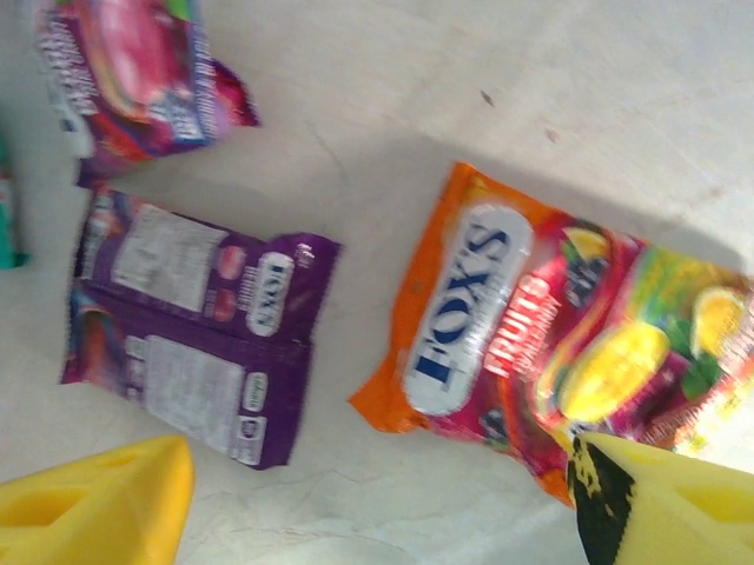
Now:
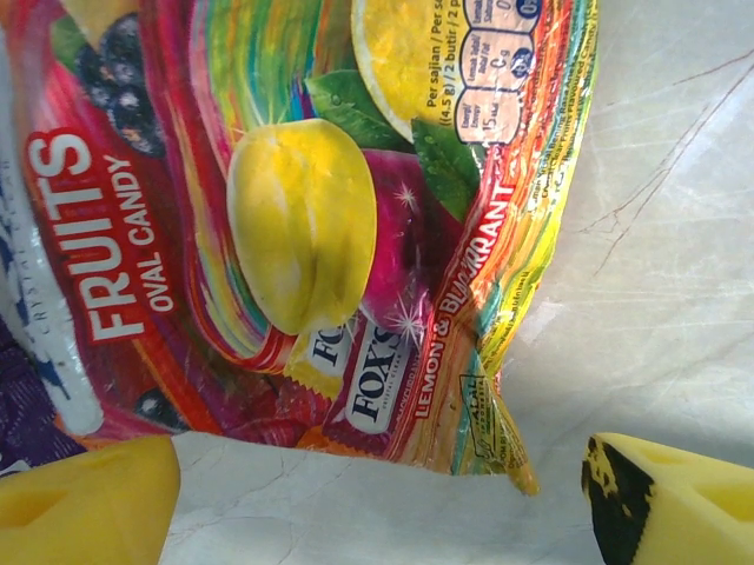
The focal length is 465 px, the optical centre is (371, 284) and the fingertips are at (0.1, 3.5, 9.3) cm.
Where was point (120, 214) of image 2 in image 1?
[537, 320]
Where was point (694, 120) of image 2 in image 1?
out of view
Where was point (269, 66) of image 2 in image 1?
[657, 304]
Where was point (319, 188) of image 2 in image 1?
[636, 354]
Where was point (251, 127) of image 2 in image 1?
[636, 320]
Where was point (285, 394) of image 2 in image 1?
[547, 445]
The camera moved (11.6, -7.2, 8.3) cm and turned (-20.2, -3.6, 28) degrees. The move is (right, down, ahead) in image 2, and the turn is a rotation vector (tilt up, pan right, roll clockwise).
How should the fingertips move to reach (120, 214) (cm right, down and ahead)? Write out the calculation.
Same point in image 1: (537, 320)
Lens distortion: small
Without the rotation = (537, 320) rotated by (20.2, 3.6, -28) degrees = (538, 58)
Parallax in x = 538 − 120 = 418 px
Pixels from centre = 538 − 371 = 167 px
Depth = (focal length × move right − pixels from centre × move ahead) ÷ parallax = (465 × 11.6 − 167 × 8.3) ÷ 418 = (5394 − 1386.1) ÷ 418 = 4007.9 ÷ 418 = 9.6 cm
Right of the camera = (x − centre x) × depth ÷ focal length = (120 − 371) × 9.6 ÷ 465 = -5.2 cm
Down from the camera = (y − centre y) × depth ÷ focal length = (214 − 284) × 9.6 ÷ 465 = -1.4 cm
Offset = (right, down, depth) − fingertips = (-5.2, -1.4, 9.6) − (0.1, 3.5, 9.3) = (-5.3, -4.9, 0.3) cm
Between the fingers? no
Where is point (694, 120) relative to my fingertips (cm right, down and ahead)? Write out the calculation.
Same point in image 1: out of view, so can't triangulate
Depth by eye ≈ 9.0 cm
Right of the camera = (x − centre x) × depth ÷ focal length = (694 − 371) × 9.0 ÷ 465 = 6.3 cm
Down from the camera = (y − centre y) × depth ÷ focal length = (120 − 284) × 9.0 ÷ 465 = -3.2 cm
Offset = (right, down, depth) − fingertips = (6.3, -3.2, 9.0) − (0.1, 3.5, 9.3) = (6.2, -6.7, -0.3) cm
Between the fingers? no
